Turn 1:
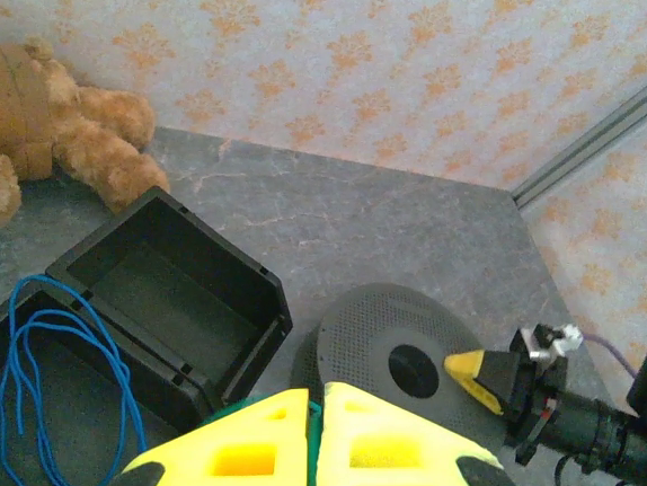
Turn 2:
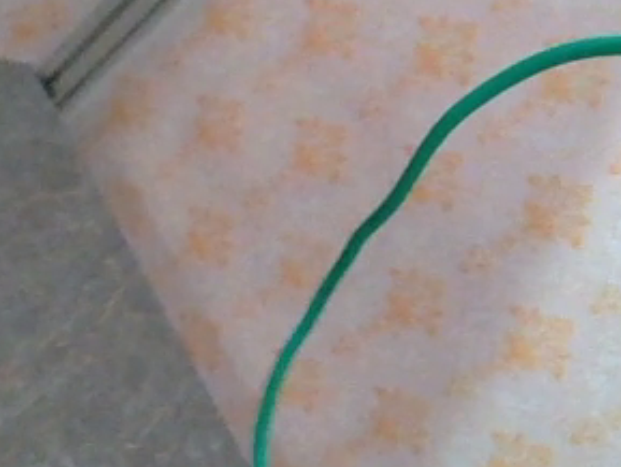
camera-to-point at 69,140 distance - 70.2 cm
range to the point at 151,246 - 74.8 cm
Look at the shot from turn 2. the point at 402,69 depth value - 64.6 cm
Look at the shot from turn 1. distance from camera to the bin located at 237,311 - 44.5 cm
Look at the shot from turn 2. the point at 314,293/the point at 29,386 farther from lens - the point at 314,293
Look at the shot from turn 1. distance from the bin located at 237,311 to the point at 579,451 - 33.5 cm
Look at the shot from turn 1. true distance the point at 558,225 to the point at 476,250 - 23.2 cm
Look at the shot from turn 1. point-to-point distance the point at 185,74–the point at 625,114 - 66.9 cm
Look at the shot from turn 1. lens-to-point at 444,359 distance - 45.4 cm
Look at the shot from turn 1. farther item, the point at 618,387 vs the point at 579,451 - the point at 618,387
